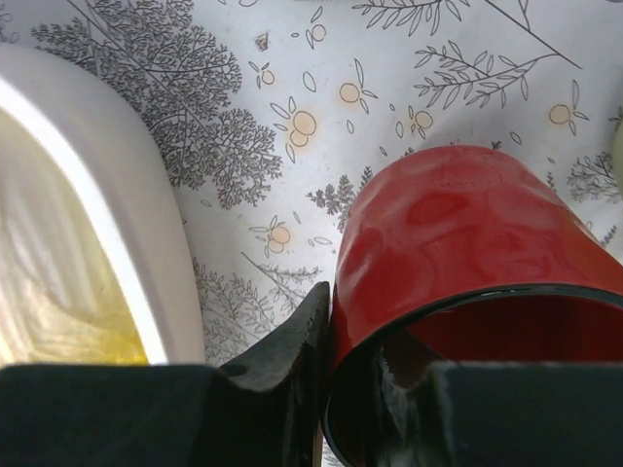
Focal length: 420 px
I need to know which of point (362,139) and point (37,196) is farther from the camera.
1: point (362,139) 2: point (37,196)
1

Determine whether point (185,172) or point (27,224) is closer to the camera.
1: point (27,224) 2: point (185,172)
1

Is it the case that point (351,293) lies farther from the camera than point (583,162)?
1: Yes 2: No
2

